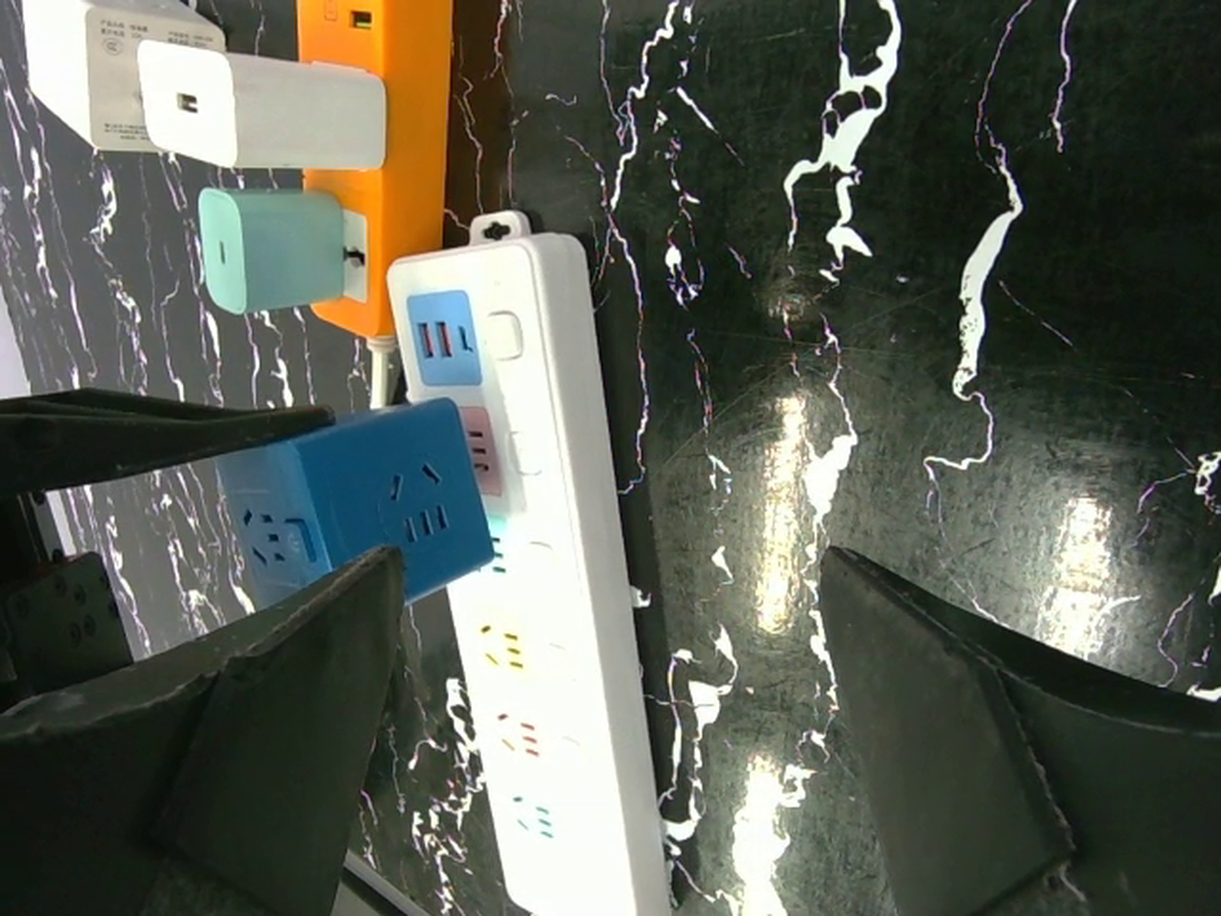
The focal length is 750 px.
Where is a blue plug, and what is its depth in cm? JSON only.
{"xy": [319, 497], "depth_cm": 21.3}
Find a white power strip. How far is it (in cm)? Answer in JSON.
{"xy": [493, 315], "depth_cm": 25.3}
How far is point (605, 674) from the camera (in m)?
0.28
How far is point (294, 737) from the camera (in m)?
0.10
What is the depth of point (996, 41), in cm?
17.5
